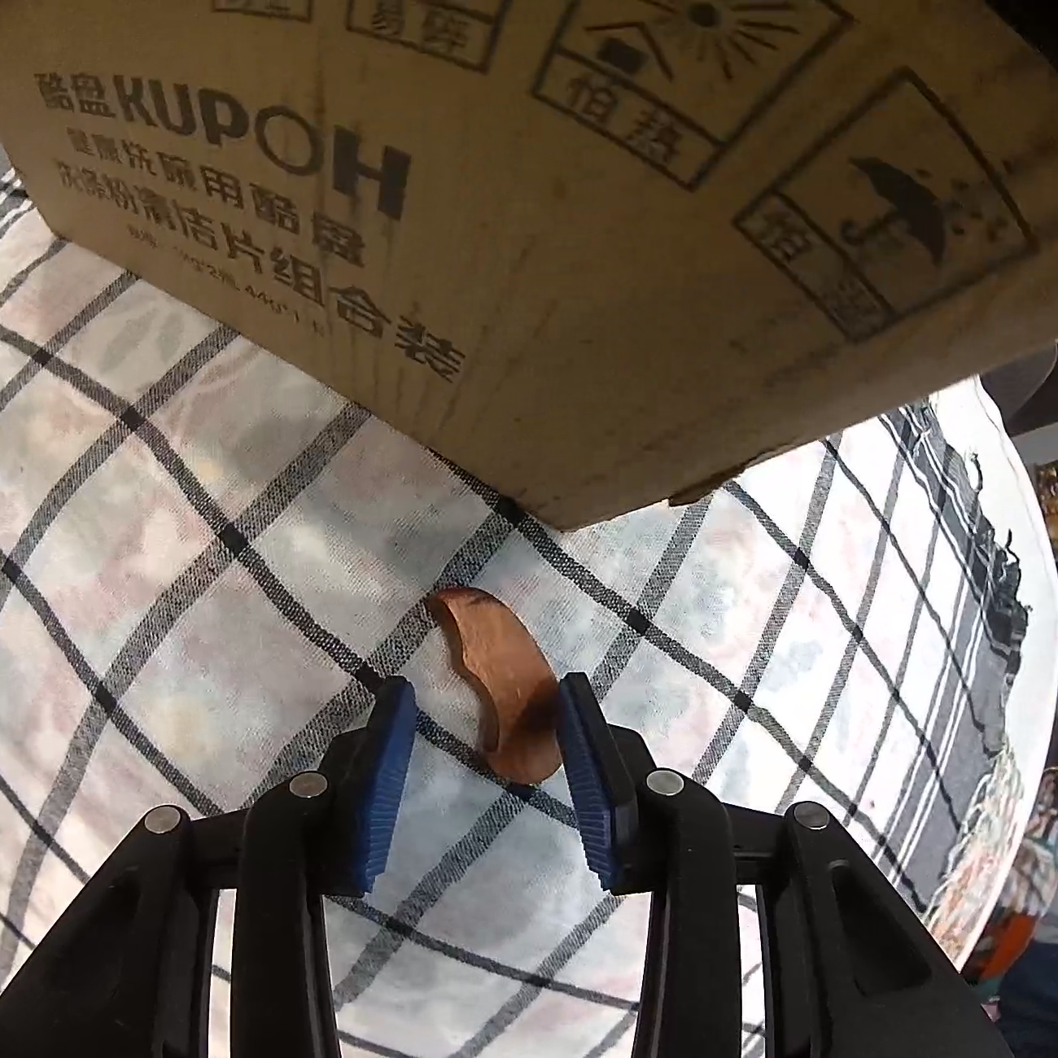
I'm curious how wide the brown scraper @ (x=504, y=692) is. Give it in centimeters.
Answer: Roughly 2.0 centimeters.
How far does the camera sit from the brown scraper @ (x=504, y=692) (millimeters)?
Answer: Roughly 121 millimeters from the viewpoint.
